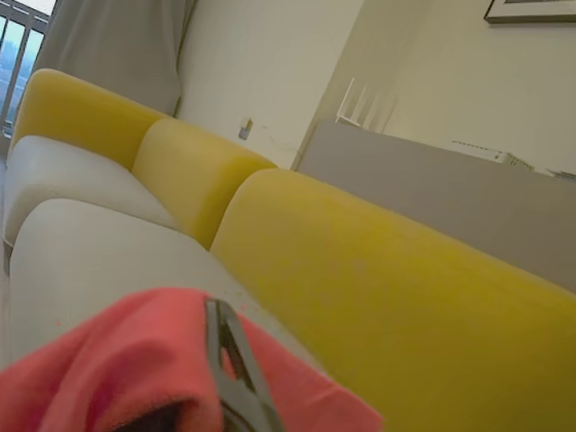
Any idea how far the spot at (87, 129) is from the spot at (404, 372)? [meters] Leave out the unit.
2.153
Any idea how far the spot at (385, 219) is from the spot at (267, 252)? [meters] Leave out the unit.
0.351
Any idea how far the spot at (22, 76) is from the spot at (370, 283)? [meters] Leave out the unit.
3.132
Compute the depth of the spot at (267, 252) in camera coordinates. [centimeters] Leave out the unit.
142.8
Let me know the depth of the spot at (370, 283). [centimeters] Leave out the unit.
109.8
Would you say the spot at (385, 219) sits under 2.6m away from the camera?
Yes.
